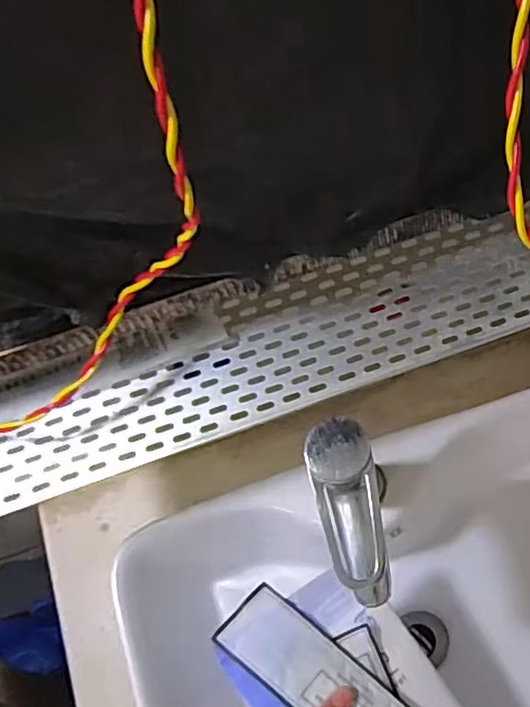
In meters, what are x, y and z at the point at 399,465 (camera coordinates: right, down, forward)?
(0.126, 0.105, 0.546)

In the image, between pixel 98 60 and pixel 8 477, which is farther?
pixel 8 477

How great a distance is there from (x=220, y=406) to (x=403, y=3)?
285 mm

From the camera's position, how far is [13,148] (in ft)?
1.09

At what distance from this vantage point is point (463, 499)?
23.70 inches

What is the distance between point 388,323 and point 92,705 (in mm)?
510

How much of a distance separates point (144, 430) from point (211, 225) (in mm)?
168

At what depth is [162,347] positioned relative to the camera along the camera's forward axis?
50.3cm

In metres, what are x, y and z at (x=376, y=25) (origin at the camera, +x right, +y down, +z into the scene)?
(0.069, -0.179, 0.370)

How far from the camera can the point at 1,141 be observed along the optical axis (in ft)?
1.08

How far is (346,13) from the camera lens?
0.36 meters

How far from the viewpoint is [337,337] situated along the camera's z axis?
48.5cm

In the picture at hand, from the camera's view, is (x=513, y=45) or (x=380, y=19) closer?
(x=513, y=45)

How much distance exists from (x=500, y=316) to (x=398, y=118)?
0.539 ft

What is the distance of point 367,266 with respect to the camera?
0.50m

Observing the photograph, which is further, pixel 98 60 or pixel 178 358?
pixel 178 358

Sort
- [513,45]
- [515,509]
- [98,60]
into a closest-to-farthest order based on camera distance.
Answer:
[513,45] → [98,60] → [515,509]

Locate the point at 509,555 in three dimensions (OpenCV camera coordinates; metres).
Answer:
(0.253, 0.210, 0.582)

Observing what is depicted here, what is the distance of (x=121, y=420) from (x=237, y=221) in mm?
181

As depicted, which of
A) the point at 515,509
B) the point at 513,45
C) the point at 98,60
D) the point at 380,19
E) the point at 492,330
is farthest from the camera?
the point at 515,509

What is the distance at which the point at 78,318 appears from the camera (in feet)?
1.44

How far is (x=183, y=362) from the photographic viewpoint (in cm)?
50.2

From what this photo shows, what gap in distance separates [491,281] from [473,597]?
0.33m
